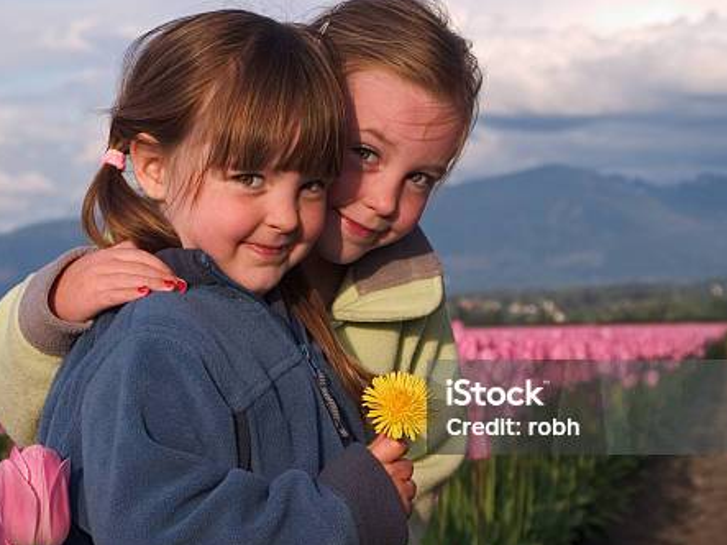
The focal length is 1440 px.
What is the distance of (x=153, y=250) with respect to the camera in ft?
7.53

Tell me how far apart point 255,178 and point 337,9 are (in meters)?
0.72

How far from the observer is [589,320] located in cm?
4487

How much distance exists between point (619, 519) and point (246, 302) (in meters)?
8.05

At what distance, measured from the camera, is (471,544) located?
5.80m

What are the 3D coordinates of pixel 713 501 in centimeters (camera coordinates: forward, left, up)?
(1151, -279, -183)

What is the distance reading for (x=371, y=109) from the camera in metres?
2.34

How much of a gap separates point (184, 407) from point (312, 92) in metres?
0.52

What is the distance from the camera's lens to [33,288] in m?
2.29

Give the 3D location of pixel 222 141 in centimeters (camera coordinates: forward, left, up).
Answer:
(202, 20, 18)

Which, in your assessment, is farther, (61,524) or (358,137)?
(358,137)

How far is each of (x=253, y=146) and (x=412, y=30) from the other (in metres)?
0.61

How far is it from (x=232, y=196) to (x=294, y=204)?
3.5 inches

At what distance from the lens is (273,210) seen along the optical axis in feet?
6.66

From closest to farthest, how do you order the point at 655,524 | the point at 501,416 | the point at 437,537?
the point at 501,416, the point at 437,537, the point at 655,524

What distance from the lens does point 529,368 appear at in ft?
10.3

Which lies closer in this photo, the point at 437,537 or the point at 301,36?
the point at 301,36

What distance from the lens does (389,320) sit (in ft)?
8.38

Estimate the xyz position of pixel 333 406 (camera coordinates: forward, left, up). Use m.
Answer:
(2.07, 0.04, -0.19)

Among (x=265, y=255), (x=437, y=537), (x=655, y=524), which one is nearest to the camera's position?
(x=265, y=255)

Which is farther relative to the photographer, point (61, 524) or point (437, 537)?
point (437, 537)

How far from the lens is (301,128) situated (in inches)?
79.2

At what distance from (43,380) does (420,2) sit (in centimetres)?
100
